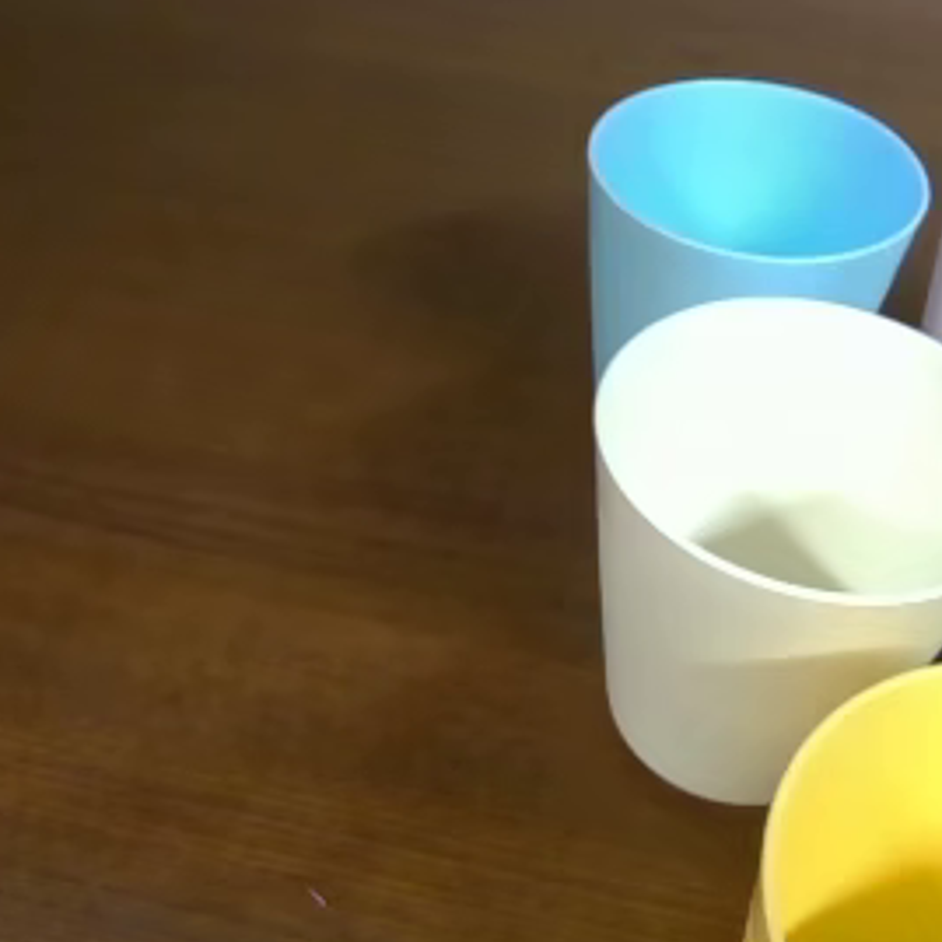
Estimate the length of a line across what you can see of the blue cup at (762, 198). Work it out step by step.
Real span ~ 7.7 cm
Edges: (594, 238), (918, 162)
Span in pixels = sqrt((918 - 594)**2 + (238 - 162)**2) = 333 px
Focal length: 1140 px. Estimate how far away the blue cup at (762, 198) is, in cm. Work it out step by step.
Distance = focal length * real span / span in pixels = 1140 * 7.7 / 333 = 26.4 cm
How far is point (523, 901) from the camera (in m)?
0.229
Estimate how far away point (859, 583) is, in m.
0.248
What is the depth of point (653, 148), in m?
0.270
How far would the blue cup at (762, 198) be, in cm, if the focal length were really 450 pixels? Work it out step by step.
Distance = focal length * real span / span in pixels = 450 * 7.7 / 333 = 10.4 cm
